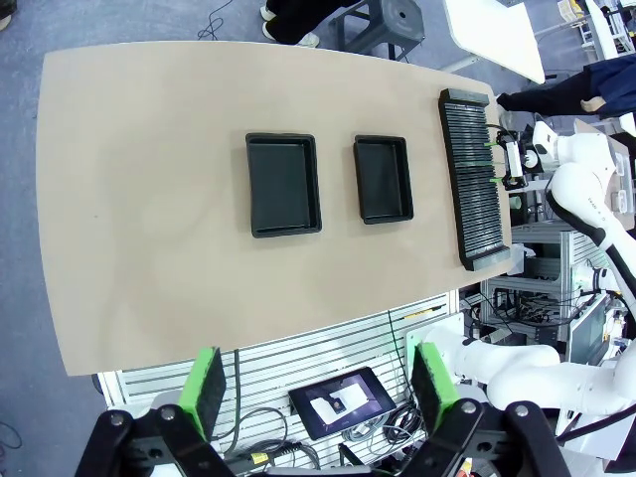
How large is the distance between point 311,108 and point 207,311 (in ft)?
1.48

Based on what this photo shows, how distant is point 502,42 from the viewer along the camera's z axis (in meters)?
1.03

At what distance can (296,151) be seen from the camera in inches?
27.23

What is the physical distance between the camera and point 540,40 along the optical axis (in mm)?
2920

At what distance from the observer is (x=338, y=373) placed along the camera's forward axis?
91.0 cm

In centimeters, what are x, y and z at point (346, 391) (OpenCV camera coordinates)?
(7.1, 38.2, 87.3)

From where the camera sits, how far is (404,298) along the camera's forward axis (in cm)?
82.8

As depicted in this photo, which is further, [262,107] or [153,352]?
[262,107]

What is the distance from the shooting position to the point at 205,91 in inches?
23.82

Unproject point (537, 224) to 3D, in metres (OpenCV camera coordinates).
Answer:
(1.364, -0.118, 1.955)

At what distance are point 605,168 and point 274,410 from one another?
37.59 inches

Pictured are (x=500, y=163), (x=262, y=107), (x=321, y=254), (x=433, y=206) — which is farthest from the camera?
(x=500, y=163)

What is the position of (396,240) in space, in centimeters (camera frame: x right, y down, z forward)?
(17.7, -0.5, 81.0)

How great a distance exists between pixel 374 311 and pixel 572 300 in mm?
1457

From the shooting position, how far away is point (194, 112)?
1.964 ft

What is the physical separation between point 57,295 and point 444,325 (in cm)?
102.9

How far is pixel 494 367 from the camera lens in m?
0.81

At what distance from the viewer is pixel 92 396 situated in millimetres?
1234

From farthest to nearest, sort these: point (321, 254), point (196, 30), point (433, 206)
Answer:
point (196, 30)
point (433, 206)
point (321, 254)

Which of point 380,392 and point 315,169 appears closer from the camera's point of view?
point 315,169

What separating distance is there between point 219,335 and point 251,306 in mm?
83

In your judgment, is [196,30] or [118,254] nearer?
[118,254]

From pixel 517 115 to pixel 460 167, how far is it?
88.39 inches
